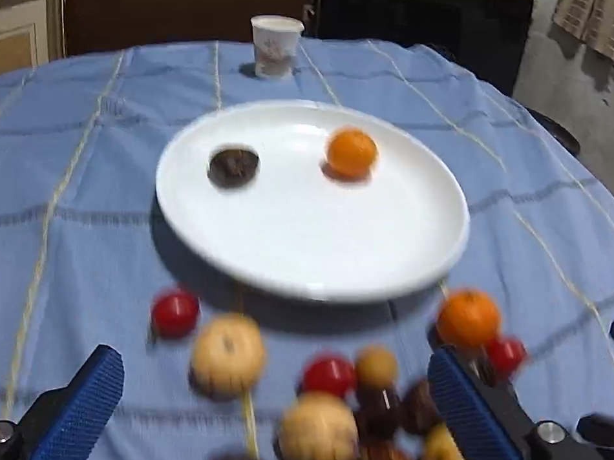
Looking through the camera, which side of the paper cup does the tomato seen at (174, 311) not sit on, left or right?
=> Right.
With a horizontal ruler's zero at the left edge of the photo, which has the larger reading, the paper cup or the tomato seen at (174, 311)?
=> The paper cup.
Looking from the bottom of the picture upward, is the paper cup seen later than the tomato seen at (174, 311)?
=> Yes.
